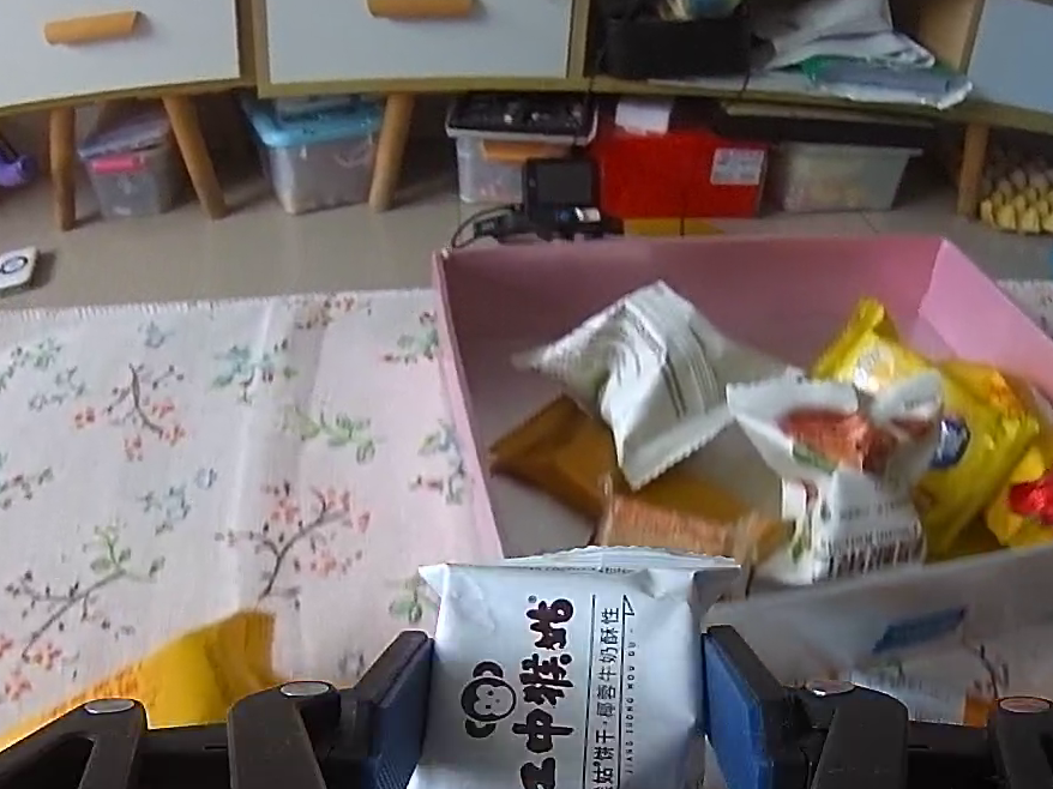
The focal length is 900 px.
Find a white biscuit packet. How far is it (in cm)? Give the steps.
Pixel: (648, 366)
Edge pixels: (603, 310), (714, 438)
Size in the image = sqrt((714 - 603)^2 + (438 - 310)^2) = 169 px
Actual size: about 6.1 cm
Depth = focal length * actual size / size in the image = 900 * 6.1 / 169 = 32.5 cm
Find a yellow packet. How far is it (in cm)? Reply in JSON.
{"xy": [988, 431], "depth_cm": 29.4}
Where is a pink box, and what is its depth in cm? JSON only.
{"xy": [782, 295], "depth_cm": 40.7}
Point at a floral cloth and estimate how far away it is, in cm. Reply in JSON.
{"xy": [62, 491], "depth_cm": 30.6}
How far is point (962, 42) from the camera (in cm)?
106.2
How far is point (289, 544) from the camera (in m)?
0.298
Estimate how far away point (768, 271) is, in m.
0.399
